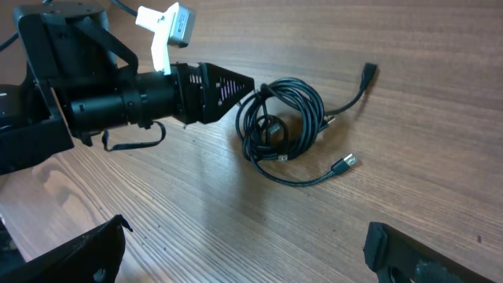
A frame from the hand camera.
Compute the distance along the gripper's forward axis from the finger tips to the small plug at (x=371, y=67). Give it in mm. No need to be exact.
Roughly 286 mm.
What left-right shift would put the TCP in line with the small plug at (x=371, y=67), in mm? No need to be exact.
165 mm to the right.
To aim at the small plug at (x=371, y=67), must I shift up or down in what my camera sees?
Up.
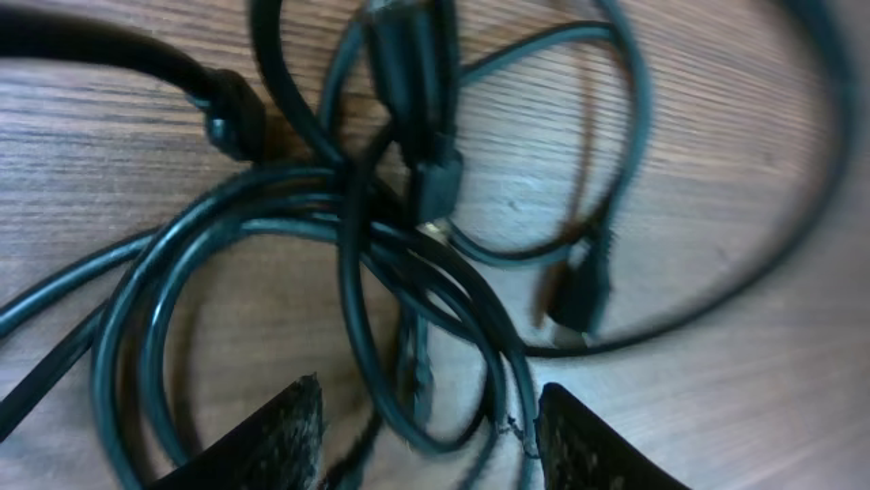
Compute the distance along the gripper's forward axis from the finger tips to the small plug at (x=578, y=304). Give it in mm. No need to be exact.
Roughly 81 mm.
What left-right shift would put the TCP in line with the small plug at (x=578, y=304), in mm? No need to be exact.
59 mm to the right.
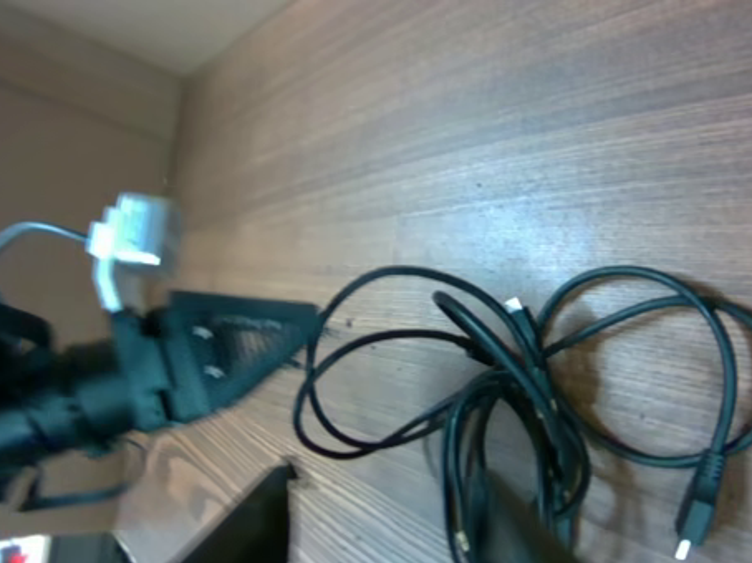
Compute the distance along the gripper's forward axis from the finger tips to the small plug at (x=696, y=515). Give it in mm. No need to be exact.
Roughly 110 mm.
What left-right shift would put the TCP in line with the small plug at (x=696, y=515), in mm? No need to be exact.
141 mm to the right.
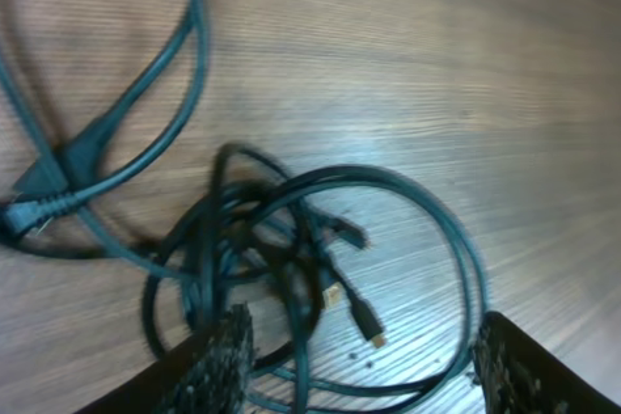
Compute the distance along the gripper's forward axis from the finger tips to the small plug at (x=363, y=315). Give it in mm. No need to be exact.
Roughly 130 mm.
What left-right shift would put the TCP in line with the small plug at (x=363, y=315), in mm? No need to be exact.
4 mm to the left.
